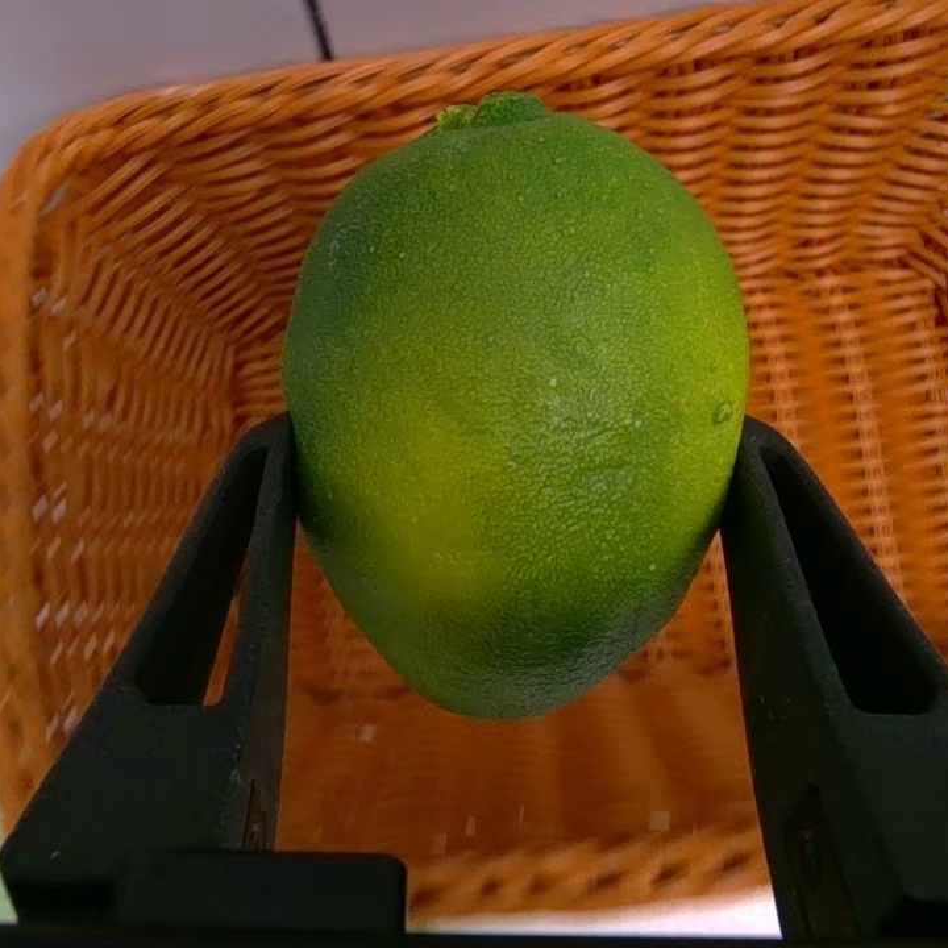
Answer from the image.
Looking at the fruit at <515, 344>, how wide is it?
62 mm
